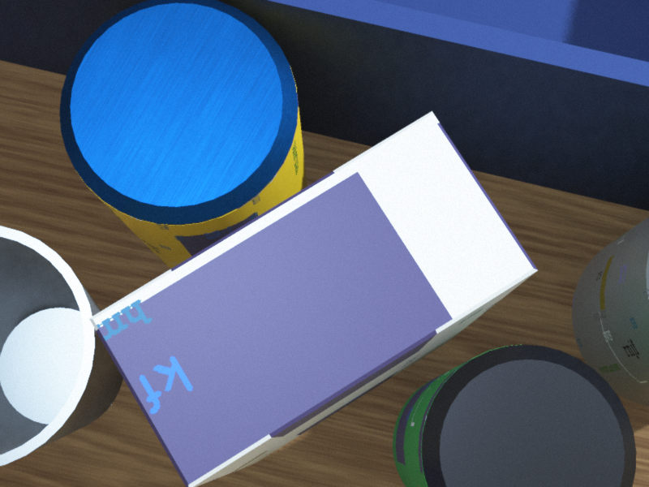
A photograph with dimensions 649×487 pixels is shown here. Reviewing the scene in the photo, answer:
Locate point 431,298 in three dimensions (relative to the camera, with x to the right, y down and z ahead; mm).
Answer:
(22, 11, 209)

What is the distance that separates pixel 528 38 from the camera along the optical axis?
281 millimetres

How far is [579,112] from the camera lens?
310 mm

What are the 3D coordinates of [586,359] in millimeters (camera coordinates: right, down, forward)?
(97, 43, 375)

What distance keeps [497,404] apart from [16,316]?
0.669ft

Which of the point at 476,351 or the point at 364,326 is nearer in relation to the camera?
the point at 364,326

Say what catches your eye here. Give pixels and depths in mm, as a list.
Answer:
- box (313, 303): 209 mm

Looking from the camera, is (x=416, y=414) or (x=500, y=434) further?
(x=416, y=414)

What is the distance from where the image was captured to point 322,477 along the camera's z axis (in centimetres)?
37.7

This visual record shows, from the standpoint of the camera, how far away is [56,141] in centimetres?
40.2

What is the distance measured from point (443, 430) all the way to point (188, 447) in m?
0.072

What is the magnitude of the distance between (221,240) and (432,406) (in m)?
0.076

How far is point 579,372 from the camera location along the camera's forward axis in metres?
0.251

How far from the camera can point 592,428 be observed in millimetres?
248

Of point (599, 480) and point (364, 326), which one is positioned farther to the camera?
point (599, 480)

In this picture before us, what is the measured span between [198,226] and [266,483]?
0.448 ft

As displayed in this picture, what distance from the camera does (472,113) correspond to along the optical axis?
1.095ft

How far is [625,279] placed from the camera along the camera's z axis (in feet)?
1.024
